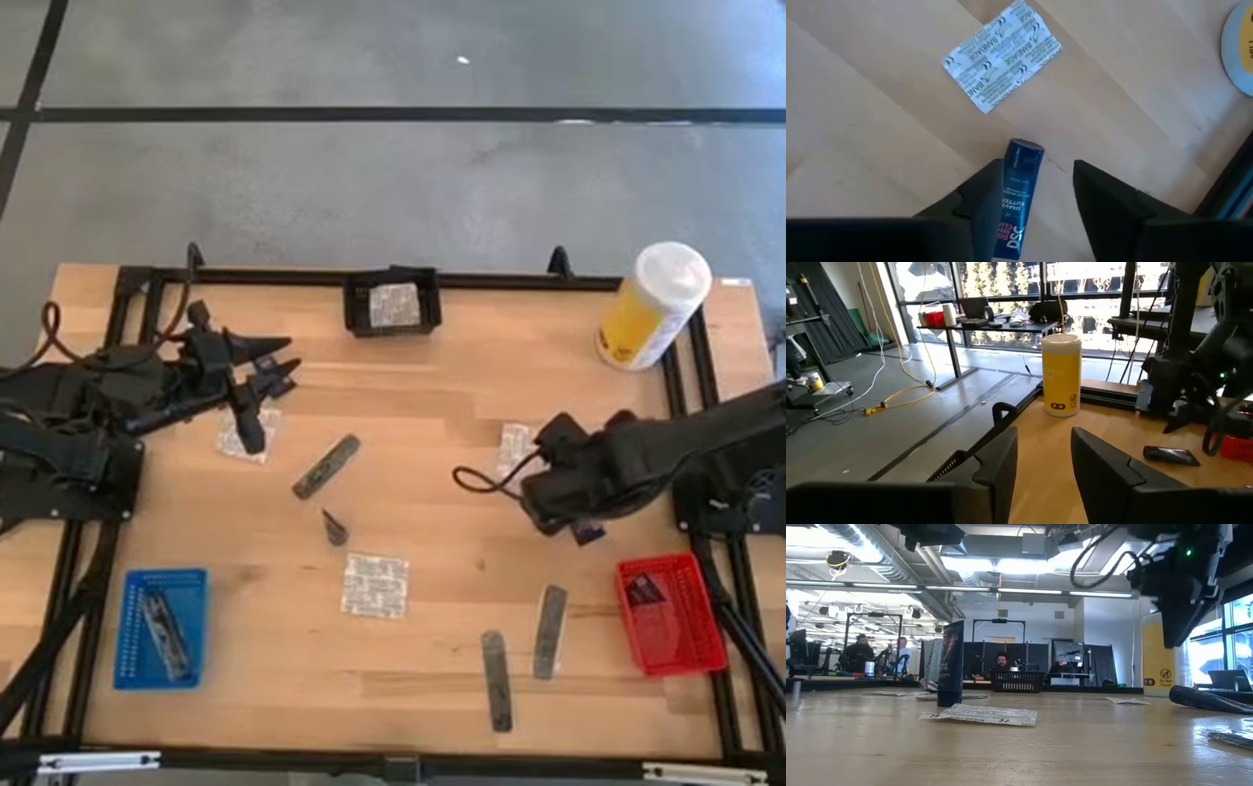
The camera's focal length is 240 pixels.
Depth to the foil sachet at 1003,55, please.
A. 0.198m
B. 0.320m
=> A
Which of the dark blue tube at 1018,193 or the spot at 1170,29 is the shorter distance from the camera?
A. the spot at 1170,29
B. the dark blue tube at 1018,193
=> B
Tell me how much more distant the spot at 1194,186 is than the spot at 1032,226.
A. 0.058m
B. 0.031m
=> B
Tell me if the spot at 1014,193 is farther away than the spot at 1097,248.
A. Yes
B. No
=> A
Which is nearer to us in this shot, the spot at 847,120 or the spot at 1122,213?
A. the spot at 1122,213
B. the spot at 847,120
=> A
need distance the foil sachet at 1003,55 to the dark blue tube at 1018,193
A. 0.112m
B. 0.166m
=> A
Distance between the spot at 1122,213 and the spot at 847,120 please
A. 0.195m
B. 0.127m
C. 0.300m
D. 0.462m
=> A
